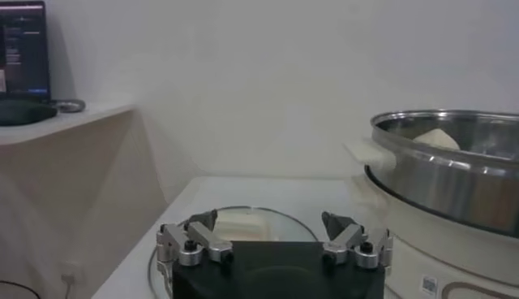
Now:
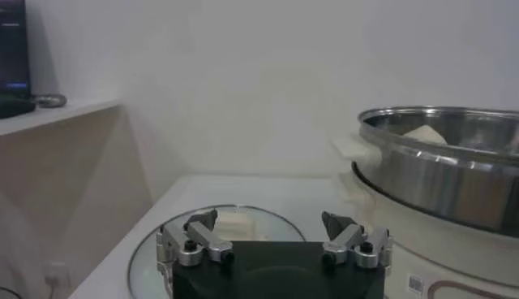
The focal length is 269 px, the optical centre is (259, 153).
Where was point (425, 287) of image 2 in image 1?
[439, 288]
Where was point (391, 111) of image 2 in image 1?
[403, 115]
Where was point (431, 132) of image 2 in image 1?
[443, 136]
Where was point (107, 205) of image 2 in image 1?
[122, 205]
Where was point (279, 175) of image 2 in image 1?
[290, 176]
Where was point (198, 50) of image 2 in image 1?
[210, 55]
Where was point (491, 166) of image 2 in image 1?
[504, 172]
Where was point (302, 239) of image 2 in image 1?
[315, 239]
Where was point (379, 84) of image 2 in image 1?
[389, 86]
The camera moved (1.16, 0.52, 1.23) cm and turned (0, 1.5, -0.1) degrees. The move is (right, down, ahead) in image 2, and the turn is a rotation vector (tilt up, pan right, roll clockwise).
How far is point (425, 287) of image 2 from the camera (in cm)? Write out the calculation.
In image 1: (439, 288)
Lens distortion: small
Without the rotation = (439, 288) rotated by (0, -1.5, 0.1) degrees = (429, 286)
Parallax in x = 429 - 425 = 4 px, too small to triangulate
Depth ~ 28.3 cm
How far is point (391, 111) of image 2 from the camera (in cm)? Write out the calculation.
In image 1: (403, 115)
Lens distortion: small
Without the rotation = (403, 115) rotated by (0, -1.5, 0.1) degrees = (394, 116)
Parallax in y = 116 - 111 = 5 px, too small to triangulate
Depth ~ 43.7 cm
